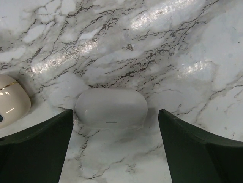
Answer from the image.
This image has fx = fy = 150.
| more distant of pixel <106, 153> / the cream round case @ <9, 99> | pixel <106, 153> |
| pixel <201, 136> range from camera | 8 cm |
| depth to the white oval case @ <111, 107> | 13 cm |
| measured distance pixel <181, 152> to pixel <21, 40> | 16 cm |
